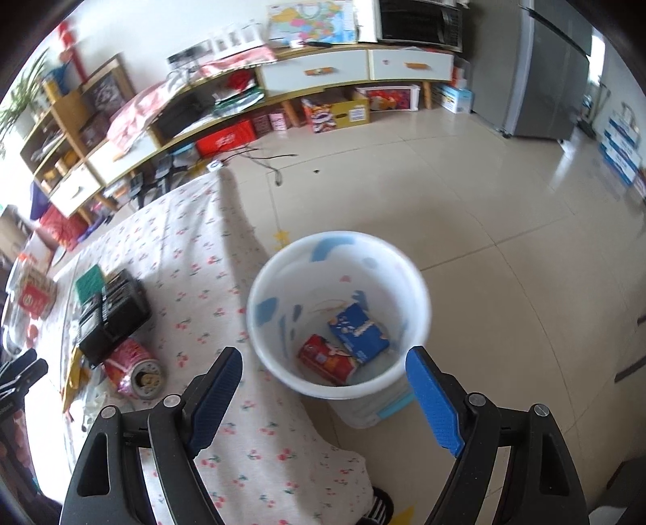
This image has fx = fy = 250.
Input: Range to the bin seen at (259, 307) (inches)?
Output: About 10.0 inches.
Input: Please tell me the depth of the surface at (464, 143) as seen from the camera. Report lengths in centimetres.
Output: About 86.2 centimetres.
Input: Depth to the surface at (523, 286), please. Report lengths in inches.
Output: About 20.8 inches.
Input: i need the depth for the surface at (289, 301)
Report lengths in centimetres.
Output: About 33.8 centimetres.
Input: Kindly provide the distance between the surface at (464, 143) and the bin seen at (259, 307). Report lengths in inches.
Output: About 44.8 inches.
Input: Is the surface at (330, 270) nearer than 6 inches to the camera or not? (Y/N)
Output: N.
